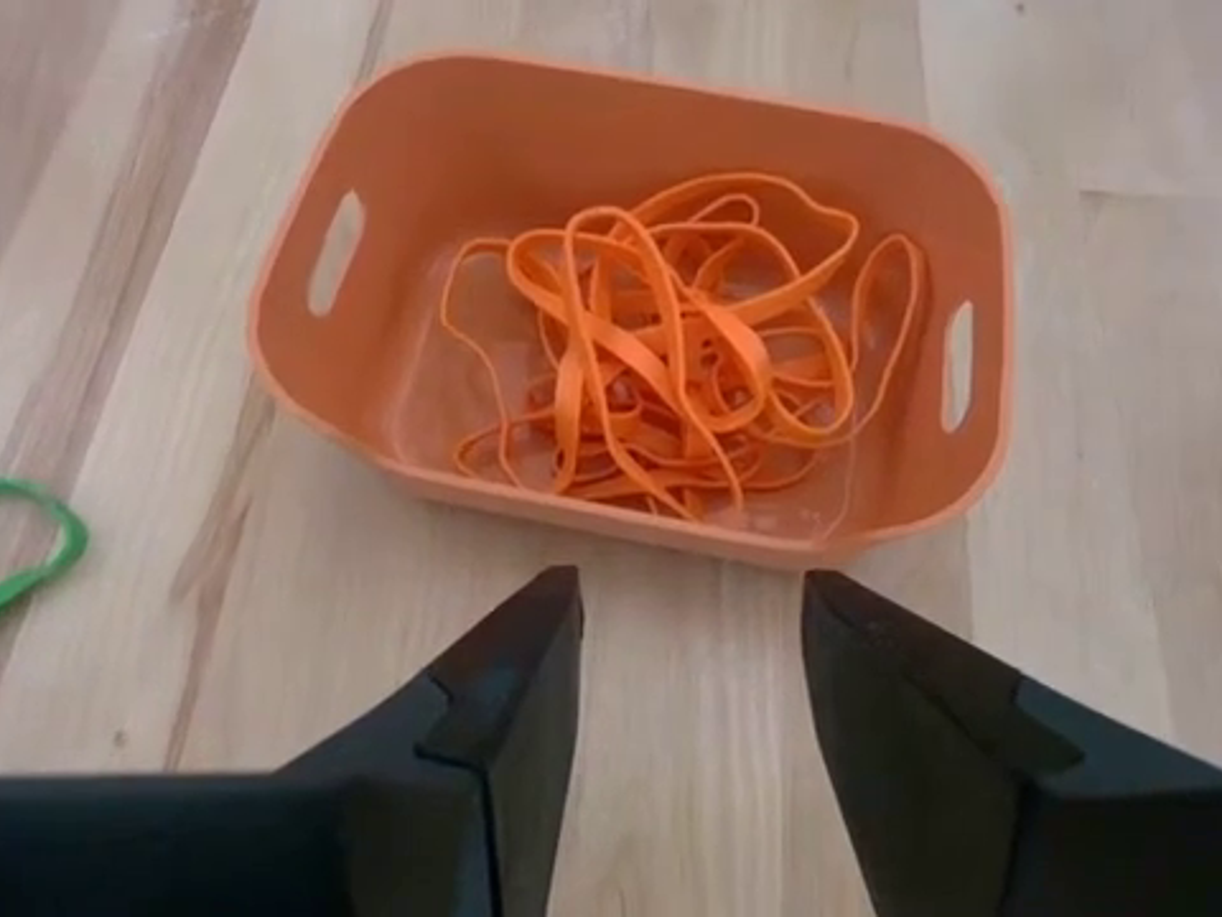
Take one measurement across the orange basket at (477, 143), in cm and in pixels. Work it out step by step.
Real size ≈ 15.5 cm
Opposite edges: (272, 248), (1008, 374)
Size in the image = √((1008 − 272)² + (374 − 248)²) = 747 px
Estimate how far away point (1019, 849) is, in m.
0.060
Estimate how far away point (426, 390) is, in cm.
22.3
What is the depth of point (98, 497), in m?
0.214
